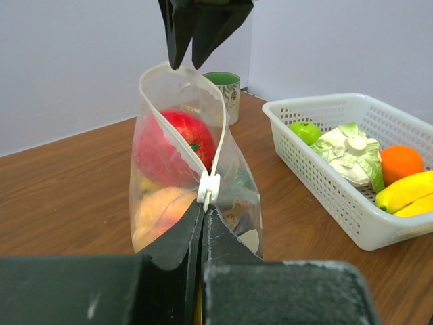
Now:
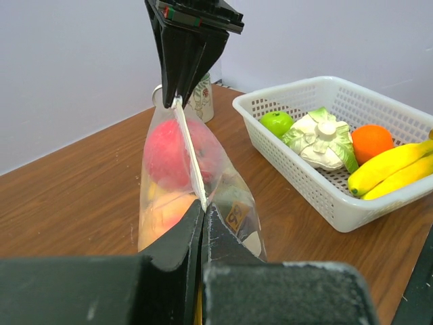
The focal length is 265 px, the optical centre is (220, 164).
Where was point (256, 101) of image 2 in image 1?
[285, 110]
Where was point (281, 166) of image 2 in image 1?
[306, 176]
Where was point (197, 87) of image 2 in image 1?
[227, 86]
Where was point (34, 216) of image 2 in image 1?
[52, 193]
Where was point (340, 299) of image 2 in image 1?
on the gripper
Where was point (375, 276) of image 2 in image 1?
[399, 300]
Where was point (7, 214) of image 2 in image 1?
[26, 187]
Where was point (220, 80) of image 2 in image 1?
[246, 88]
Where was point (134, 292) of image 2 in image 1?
on the gripper
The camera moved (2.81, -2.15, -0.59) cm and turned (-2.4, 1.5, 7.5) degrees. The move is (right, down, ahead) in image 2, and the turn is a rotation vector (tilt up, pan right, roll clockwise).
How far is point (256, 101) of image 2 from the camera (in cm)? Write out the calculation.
In image 1: (285, 110)
Lens distortion: small
With the camera's turn undone = (285, 110) rotated by (2.4, -1.5, -7.5) degrees = (270, 91)
Parallax in x = 270 - 256 = 14 px
Pixels from centre = 270 - 220 = 50 px
Depth = (focal length * move right - pixels from centre * move ahead) / parallax = (265 * 2.81 - 50 * (-0.59)) / 14 = (744.65 - (-29.5)) / 14 = 774.15 / 14 = 55.3 cm
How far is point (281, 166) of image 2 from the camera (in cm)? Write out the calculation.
In image 1: (306, 176)
Lens distortion: small
With the camera's turn undone = (306, 176) rotated by (2.4, -1.5, -7.5) degrees = (298, 154)
Parallax in x = 298 - 281 = 17 px
Pixels from centre = 298 - 220 = 78 px
Depth = (focal length * move right - pixels from centre * move ahead) / parallax = (265 * 2.81 - 78 * (-0.59)) / 17 = (744.65 - (-46.02)) / 17 = 790.67 / 17 = 46.5 cm
